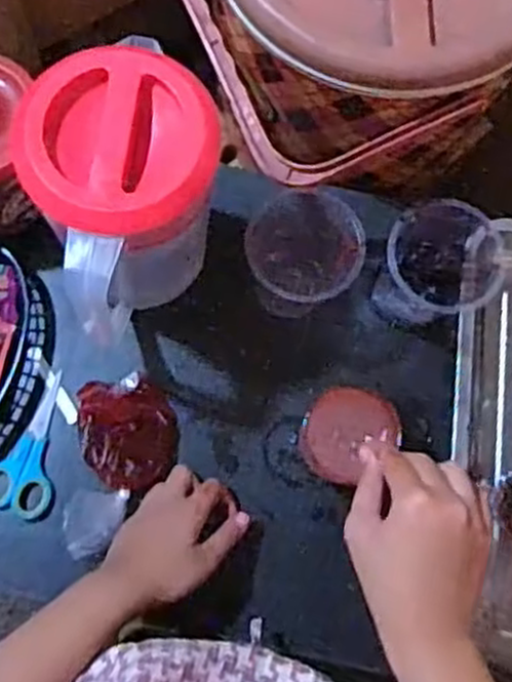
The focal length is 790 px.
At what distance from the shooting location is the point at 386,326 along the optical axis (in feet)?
2.237

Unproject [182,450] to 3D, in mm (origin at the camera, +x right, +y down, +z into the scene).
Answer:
(-62, 91, 668)

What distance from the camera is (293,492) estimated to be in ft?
2.183

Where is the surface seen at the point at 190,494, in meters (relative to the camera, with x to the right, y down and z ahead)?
(-0.051, 0.118, 0.621)

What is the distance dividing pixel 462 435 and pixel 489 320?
0.112 m

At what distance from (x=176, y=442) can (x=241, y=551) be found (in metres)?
0.103

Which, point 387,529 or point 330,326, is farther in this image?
point 330,326

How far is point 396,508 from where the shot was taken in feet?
1.562

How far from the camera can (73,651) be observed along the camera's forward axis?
0.510m

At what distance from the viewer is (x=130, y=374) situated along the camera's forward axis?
0.661 m

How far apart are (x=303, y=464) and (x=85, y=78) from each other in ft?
1.170

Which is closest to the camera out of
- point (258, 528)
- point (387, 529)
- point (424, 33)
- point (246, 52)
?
point (387, 529)

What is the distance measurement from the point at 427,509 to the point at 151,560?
0.209 meters

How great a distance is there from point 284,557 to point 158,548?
0.126 m

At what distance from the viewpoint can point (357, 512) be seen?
0.503m

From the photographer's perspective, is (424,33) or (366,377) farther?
(366,377)

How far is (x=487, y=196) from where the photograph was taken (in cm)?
91.6

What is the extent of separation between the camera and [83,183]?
47.2cm

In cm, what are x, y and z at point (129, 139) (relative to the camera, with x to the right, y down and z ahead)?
(-7.9, -12.5, 48.2)

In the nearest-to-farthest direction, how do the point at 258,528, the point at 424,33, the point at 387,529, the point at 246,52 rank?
the point at 387,529, the point at 424,33, the point at 246,52, the point at 258,528

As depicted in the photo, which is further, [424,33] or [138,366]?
[138,366]

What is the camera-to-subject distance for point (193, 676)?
0.488 m

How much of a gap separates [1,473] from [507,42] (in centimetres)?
50.7
